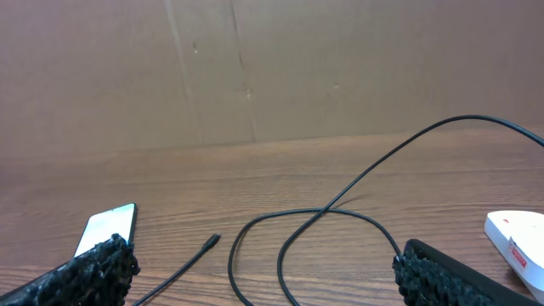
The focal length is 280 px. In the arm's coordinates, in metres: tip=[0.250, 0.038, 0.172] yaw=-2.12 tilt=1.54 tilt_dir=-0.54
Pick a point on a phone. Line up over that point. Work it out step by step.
Phone: at (114, 221)
Going straight down, the gripper lands: below the picture
Gap right in the picture ≈ -0.276 m
Gap up in the picture ≈ 0.266 m
Picture right, in the arm's axes = (cos(yaw), sin(yaw)) = (cos(-2.12), sin(-2.12)) = (-0.522, -0.853)
Picture up, in the arm's axes = (-sin(yaw), cos(yaw)) = (0.853, -0.522)
Move = gap right · picture right + gap up · picture up = -0.276 · (-0.522, -0.853) + 0.266 · (0.853, -0.522) = (0.371, 0.097) m
New position = tip + move = (0.250, 0.038) + (0.371, 0.097) = (0.621, 0.135) m
Distance to move = √(0.371² + 0.097²) = 0.383 m
Lined up before the move (within 0.02 m)? 0.383 ≥ 0.02, so no
